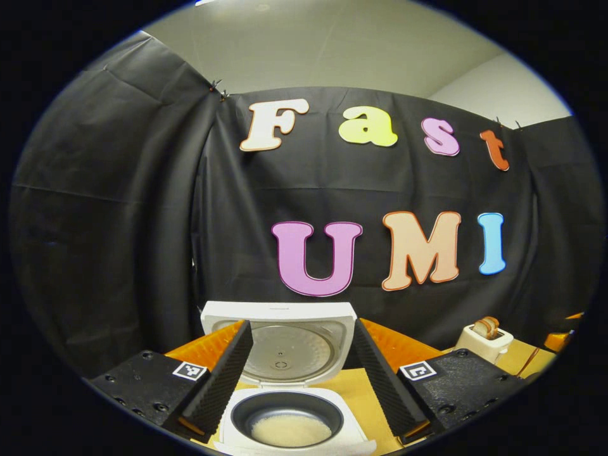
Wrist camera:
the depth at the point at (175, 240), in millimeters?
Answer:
556
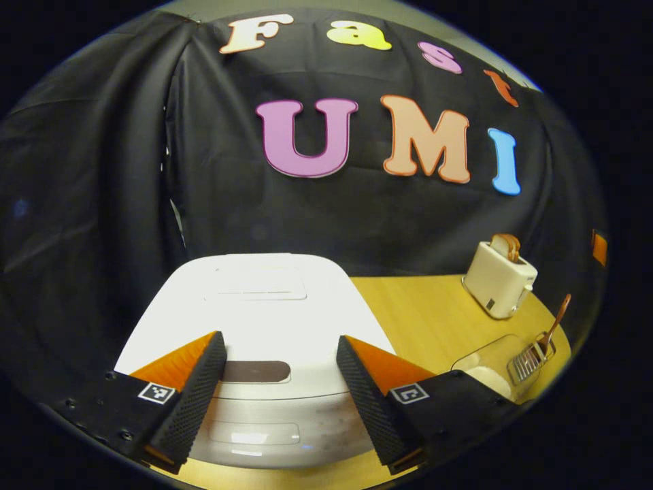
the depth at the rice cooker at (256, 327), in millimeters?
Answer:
173
